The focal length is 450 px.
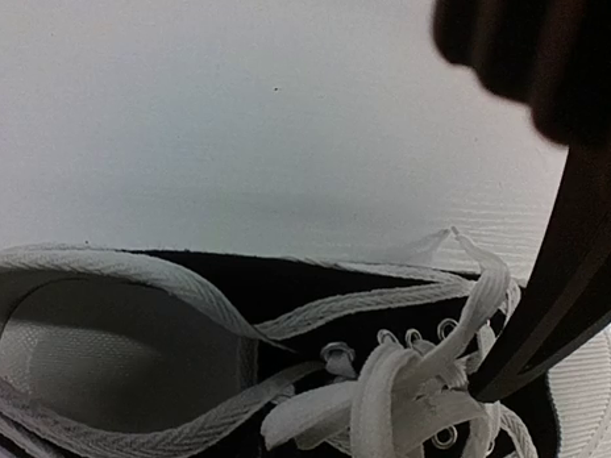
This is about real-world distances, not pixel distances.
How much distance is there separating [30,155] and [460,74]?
0.26 metres

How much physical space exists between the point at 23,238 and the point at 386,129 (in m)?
0.19

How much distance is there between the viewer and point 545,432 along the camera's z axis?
0.13 meters

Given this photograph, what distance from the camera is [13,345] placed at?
11.6cm

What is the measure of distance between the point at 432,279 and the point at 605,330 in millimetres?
92

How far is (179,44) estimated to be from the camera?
0.24m

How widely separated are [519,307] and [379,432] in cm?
5.0

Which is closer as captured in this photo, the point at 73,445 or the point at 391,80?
the point at 73,445

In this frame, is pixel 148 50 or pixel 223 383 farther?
pixel 148 50

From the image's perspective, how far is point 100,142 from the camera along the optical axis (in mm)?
200

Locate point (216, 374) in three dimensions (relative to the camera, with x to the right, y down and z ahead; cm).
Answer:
(-2.7, 4.4, 13.0)

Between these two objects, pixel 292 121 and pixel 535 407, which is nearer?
pixel 535 407

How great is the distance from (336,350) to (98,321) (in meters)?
0.07

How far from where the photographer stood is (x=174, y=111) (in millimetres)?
215

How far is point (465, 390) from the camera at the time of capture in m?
0.13

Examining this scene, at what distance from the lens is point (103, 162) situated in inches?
7.68

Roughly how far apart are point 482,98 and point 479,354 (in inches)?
7.39

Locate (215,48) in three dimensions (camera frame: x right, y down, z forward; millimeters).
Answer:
(-51, -105, 241)

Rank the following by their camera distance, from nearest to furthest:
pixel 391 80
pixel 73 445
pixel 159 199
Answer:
pixel 73 445 → pixel 159 199 → pixel 391 80

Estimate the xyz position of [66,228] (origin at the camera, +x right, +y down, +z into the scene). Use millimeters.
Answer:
(-104, 0, 177)

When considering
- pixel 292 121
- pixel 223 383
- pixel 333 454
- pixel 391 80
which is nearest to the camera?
pixel 333 454

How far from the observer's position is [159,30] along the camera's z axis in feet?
0.79

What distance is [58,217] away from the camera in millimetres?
178
